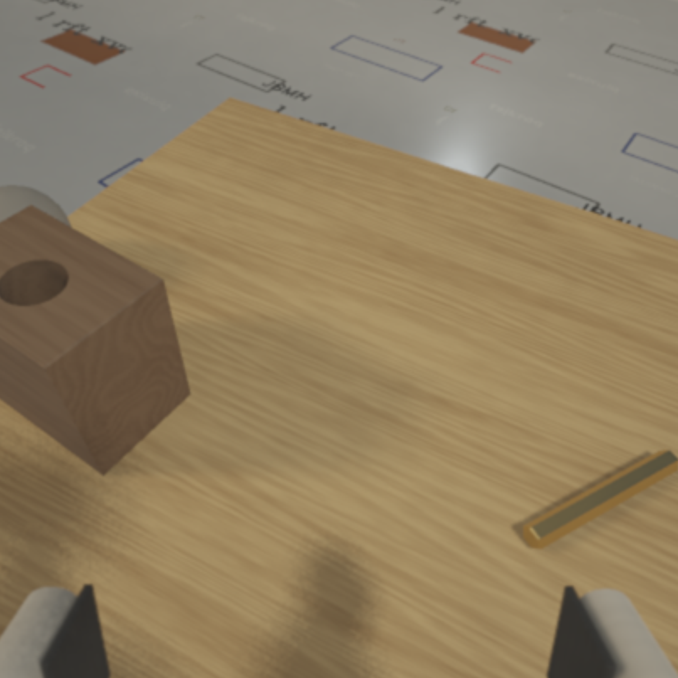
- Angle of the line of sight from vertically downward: 42 deg
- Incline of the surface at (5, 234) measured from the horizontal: 0 deg
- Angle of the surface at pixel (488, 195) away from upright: 90 deg
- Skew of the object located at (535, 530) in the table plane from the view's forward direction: 58 deg
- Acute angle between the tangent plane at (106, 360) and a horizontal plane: 90 deg
